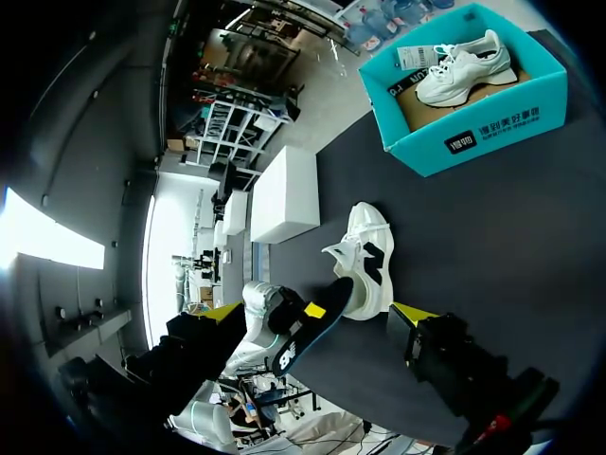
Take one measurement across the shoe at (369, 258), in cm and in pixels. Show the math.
Actual size: about 14.3 cm
Edge pixels: (334, 270), (392, 251)
Size in the image = sqrt((392 - 334)^2 + (270 - 251)^2) = 61 px
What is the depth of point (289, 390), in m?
1.97
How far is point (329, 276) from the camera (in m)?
0.64
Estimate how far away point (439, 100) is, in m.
0.31
